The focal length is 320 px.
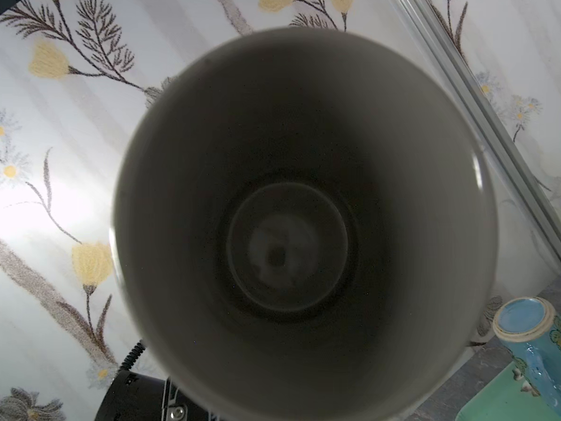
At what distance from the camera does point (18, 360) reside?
1.916ft

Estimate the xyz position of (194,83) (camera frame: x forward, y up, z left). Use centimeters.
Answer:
(6.9, 2.5, 1.7)

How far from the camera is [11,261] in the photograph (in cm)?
57.7

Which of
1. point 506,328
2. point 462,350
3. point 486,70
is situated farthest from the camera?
point 486,70

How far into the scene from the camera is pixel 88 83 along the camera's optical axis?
0.569 metres

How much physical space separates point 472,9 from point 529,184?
1.069ft

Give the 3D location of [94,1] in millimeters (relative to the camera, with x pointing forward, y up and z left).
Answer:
(559, 320, 299)

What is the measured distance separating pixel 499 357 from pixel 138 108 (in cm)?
75.8

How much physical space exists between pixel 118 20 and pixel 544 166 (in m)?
0.785

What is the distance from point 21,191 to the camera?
0.573 m

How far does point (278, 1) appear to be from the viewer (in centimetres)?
57.6

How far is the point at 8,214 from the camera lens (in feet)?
1.883

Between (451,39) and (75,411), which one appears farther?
(75,411)

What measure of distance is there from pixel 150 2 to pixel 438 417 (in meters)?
0.831

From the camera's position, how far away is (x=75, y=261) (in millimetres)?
584

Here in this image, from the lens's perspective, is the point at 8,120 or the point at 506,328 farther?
the point at 8,120

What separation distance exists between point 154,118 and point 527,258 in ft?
2.556

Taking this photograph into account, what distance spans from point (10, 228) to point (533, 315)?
2.681 ft

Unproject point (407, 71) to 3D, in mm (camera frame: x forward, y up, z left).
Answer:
(69, 29, -29)

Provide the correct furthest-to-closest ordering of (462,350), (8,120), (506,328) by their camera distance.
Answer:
(8,120)
(506,328)
(462,350)

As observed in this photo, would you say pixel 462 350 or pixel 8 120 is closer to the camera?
pixel 462 350

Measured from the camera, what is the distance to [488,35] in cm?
48.9

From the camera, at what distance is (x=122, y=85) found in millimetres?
573
